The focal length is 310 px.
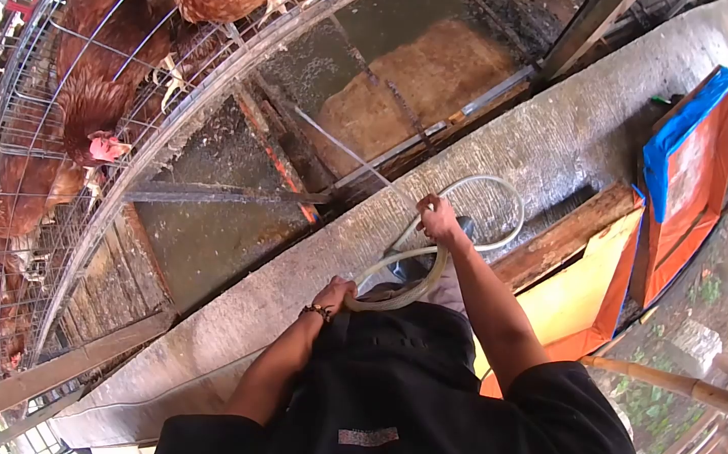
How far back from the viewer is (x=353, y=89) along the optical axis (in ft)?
5.793

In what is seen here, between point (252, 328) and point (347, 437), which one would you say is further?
point (252, 328)

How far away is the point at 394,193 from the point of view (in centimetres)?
131.2

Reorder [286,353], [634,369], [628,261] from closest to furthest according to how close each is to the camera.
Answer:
[286,353] → [634,369] → [628,261]

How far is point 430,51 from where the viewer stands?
1.648 m

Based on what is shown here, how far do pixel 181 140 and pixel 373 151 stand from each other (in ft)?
3.894

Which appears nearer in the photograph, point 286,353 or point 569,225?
point 286,353

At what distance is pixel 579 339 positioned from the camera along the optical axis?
5.192 feet

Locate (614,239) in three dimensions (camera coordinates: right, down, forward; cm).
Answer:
(100.0, 4.1, 94.6)

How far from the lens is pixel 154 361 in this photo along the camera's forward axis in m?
1.651

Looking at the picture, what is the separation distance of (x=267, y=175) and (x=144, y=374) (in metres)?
1.744

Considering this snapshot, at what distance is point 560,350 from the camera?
161.2 centimetres

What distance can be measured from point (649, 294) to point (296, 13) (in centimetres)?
225.9

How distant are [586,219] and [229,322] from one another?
1.755m

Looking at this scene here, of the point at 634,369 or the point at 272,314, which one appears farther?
the point at 272,314

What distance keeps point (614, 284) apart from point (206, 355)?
7.613 feet

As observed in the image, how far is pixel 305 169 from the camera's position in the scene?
1.815 meters

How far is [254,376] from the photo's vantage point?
0.355 meters

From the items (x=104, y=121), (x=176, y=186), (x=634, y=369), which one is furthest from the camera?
(x=634, y=369)

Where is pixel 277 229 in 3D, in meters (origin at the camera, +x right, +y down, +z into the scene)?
(-0.443, 0.013, 1.574)

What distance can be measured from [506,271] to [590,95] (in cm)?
97.1

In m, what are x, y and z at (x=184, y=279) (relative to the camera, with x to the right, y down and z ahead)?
(-1.147, 0.330, 1.741)

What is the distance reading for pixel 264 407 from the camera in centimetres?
30.5
